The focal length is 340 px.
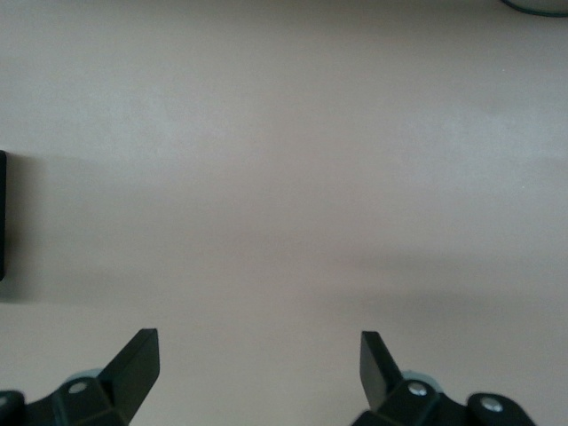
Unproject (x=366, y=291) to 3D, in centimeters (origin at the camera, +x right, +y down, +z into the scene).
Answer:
(13.7, 13.2, 58.8)

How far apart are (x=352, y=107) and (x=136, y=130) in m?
0.355

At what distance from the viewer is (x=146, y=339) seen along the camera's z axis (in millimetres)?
139

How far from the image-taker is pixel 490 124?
55.9cm

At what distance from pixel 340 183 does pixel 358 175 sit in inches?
1.31

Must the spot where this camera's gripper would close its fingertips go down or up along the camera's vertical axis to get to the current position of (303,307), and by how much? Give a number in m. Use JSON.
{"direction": "down", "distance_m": 0.101}

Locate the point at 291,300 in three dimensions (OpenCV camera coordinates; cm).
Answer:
(0.9, 14.8, 59.0)

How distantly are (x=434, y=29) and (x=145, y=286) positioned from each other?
63.7 cm

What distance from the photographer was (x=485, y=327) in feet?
1.957

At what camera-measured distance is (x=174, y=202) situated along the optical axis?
0.571m

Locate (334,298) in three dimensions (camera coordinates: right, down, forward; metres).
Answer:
(0.082, 0.145, 0.590)

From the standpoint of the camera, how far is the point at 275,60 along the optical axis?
54.7cm

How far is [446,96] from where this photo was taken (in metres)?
0.554

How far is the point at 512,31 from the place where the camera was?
1.782 ft

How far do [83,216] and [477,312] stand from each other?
69.3 centimetres

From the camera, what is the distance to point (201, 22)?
540 millimetres

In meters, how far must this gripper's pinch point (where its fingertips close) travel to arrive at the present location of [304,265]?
0.422

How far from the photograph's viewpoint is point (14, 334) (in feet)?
1.950

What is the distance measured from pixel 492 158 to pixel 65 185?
71.1cm

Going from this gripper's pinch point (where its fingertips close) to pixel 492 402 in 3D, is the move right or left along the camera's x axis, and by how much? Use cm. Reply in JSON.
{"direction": "right", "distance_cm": 6.9}

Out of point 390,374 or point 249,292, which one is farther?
point 249,292

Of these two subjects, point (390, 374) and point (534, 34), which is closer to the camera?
point (390, 374)

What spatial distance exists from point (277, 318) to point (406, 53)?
486 millimetres

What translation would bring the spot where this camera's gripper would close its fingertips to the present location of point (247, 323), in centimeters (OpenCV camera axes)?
(-5.7, 12.9, 43.0)
